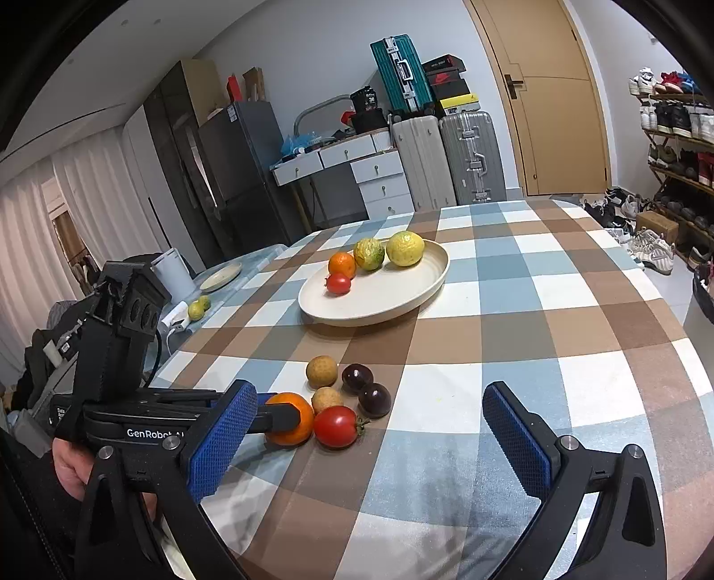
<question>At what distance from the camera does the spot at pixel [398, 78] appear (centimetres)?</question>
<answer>152.4</answer>
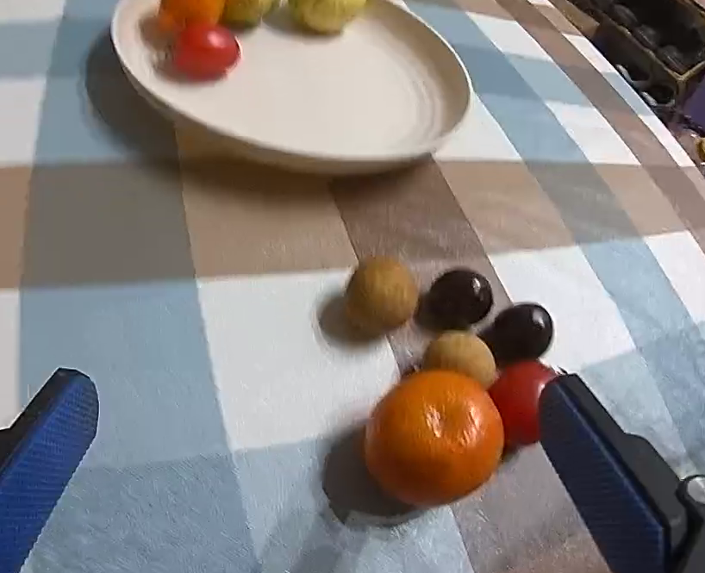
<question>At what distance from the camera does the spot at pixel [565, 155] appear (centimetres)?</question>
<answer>35.8</answer>
